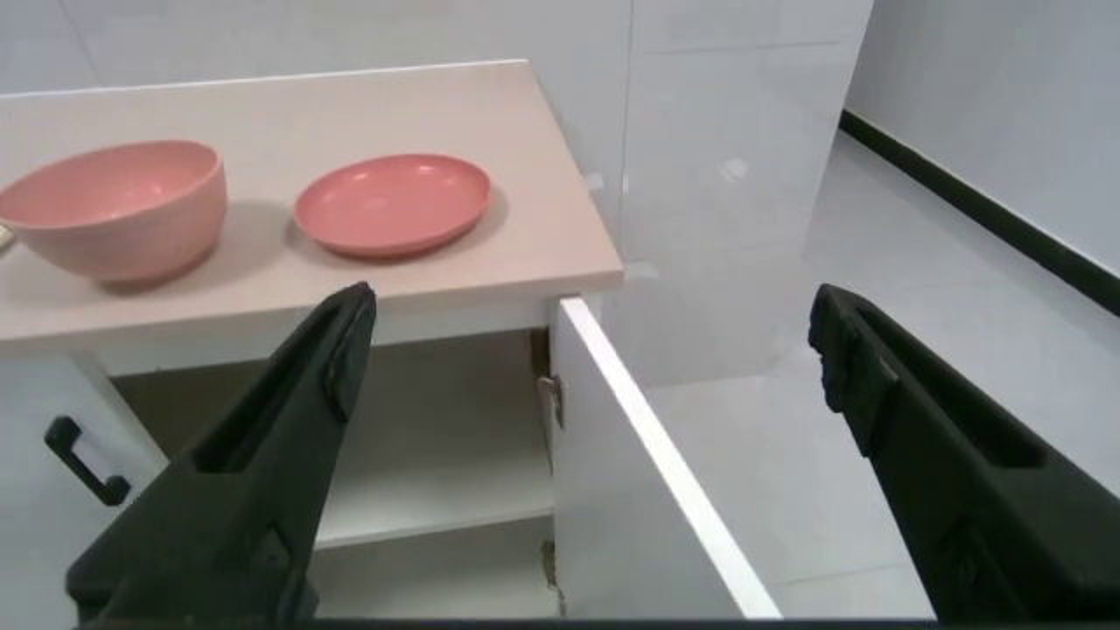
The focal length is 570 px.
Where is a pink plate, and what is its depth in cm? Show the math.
Location: (394, 203)
Opposite edges: (296, 205), (485, 205)
Size in the image = 485 - 296 = 189 px
Actual size ≈ 15.9 cm
Distance = focal length * actual size / size in the image = 570 * 15.9 / 189 = 48.0 cm
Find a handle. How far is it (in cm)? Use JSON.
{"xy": [63, 431], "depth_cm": 46.5}
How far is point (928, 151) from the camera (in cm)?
176.2
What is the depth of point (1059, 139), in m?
1.37
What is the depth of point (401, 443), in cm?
70.1
